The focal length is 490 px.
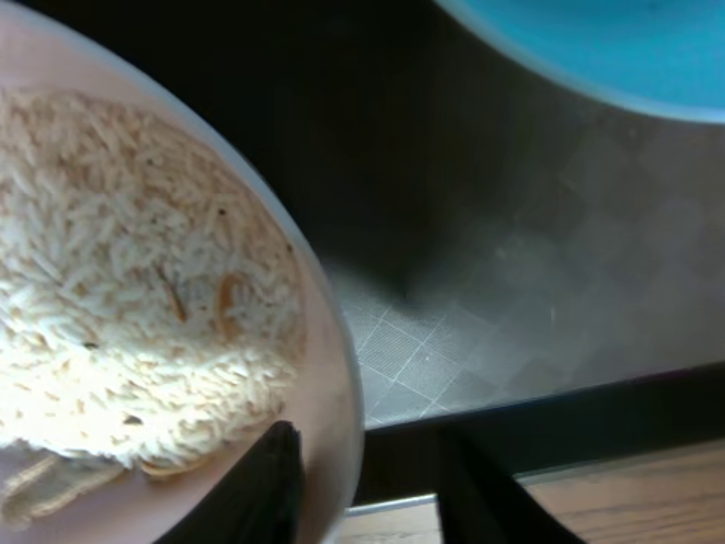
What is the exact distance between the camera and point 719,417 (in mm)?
130

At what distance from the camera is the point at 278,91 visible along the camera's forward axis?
10.1 centimetres

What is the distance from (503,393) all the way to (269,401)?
0.199ft

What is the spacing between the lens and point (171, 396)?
0.354 ft

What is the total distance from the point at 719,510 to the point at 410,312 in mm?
117

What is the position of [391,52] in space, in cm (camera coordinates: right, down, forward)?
(0.6, -4.4, 9.9)

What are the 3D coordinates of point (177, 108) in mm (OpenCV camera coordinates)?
(-34, -31, 91)

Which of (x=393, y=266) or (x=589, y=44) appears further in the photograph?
(x=393, y=266)

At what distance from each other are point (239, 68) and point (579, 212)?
80 mm

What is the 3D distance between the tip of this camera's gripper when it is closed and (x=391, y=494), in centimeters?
5.3

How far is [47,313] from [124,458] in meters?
0.04

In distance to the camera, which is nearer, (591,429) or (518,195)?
(518,195)

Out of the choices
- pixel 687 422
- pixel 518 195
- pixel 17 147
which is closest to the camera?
pixel 17 147

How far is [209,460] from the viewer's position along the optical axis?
11.4cm

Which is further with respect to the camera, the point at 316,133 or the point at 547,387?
the point at 547,387

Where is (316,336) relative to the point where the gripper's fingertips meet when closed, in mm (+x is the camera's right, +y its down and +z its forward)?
(-8, -21, 6)

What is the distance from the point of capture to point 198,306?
0.328 ft

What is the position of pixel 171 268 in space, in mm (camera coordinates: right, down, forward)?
(-38, -1, 97)

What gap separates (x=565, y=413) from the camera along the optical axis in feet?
0.43

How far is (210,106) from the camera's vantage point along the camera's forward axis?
10.1cm

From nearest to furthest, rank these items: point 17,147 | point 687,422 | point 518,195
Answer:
point 17,147
point 518,195
point 687,422

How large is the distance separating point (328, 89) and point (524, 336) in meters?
0.07

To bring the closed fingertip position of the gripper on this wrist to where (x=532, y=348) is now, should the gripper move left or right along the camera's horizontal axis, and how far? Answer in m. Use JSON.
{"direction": "right", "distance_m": 0.044}

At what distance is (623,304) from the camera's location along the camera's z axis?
0.12 meters

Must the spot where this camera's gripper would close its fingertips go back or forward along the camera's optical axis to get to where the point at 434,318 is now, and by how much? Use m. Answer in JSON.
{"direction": "forward", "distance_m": 0.025}

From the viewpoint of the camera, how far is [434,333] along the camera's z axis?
121 millimetres

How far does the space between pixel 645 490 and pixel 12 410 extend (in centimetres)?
16.7
